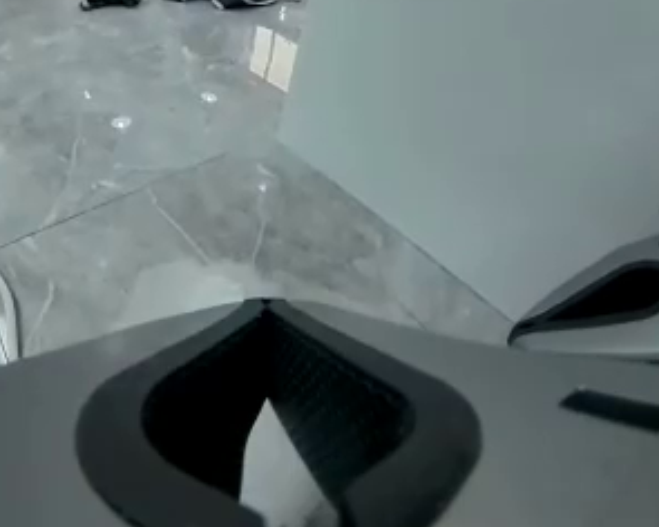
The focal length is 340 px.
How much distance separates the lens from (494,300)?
0.34 m

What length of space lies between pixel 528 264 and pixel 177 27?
27.93 inches

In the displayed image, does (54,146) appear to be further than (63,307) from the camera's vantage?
Yes

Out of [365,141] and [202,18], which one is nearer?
[365,141]

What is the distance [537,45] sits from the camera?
0.19 meters

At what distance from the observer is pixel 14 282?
20.7cm

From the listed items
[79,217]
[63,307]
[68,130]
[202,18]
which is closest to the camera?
[63,307]

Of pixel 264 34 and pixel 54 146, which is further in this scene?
pixel 264 34

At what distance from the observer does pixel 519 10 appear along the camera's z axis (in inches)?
7.18

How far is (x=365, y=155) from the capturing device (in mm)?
337

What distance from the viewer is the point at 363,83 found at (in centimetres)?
28.7

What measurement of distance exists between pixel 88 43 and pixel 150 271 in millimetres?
491

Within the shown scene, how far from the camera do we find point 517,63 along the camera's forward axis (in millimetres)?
209

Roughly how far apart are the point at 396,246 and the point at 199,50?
1.579 feet

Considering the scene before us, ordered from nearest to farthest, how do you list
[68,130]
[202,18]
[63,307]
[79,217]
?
[63,307] → [79,217] → [68,130] → [202,18]

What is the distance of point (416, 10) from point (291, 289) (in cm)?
25.3

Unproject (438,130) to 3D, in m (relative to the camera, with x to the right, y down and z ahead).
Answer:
(0.098, -0.108, 0.276)

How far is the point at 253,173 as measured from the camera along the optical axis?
35.5 centimetres

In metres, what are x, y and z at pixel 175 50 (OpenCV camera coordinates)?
(-0.266, -0.362, 0.464)

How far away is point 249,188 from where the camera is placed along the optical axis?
34.1 cm

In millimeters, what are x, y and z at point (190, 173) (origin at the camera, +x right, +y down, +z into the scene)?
(-145, -90, 327)

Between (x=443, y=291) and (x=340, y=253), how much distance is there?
0.11 m

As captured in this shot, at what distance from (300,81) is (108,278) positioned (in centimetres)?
27.3
